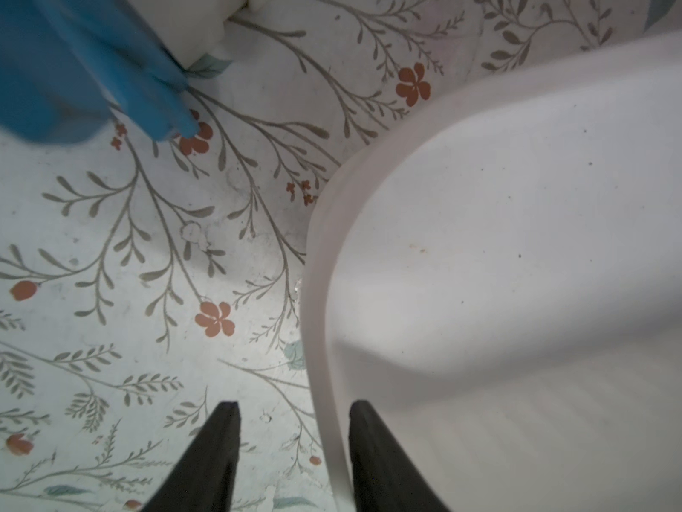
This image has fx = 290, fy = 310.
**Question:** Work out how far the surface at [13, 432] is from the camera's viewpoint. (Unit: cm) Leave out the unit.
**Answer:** 11.8

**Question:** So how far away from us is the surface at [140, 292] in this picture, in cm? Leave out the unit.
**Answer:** 11.4

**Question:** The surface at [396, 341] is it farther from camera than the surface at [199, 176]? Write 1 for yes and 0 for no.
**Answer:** 1

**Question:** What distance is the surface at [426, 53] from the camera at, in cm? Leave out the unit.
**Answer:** 11.4

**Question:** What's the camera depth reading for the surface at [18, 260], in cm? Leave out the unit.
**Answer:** 9.8

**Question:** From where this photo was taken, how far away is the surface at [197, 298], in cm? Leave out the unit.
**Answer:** 12.0

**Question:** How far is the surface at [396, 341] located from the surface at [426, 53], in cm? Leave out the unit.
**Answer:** 11.6

